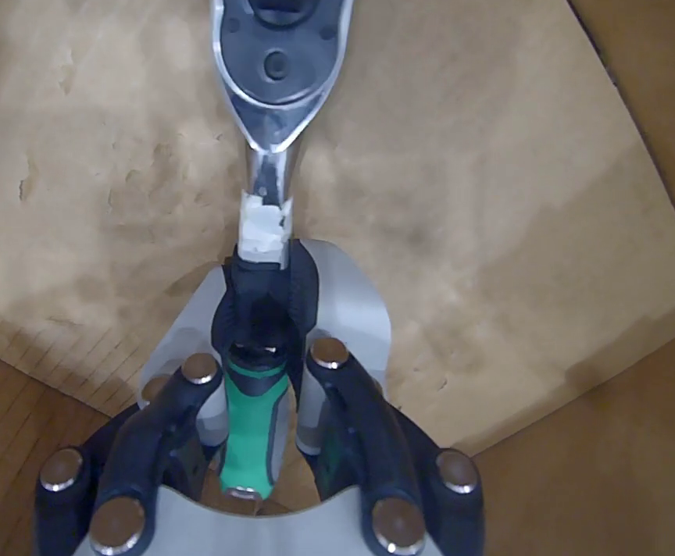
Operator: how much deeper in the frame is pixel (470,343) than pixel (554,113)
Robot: 4.6 cm.
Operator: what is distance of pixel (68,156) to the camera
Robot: 10.4 cm.
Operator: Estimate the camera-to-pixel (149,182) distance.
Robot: 11.3 cm.
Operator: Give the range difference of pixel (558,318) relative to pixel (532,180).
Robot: 3.5 cm.
